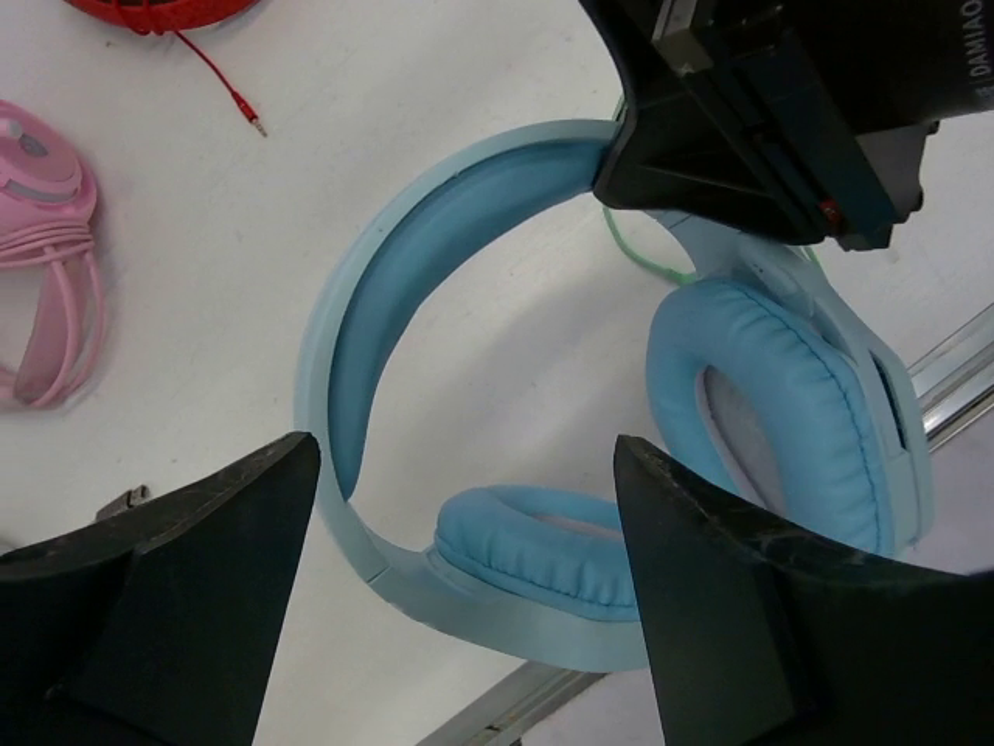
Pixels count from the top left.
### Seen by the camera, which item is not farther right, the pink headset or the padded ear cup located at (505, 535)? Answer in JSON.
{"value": "the pink headset"}

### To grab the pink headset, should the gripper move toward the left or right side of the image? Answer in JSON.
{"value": "left"}

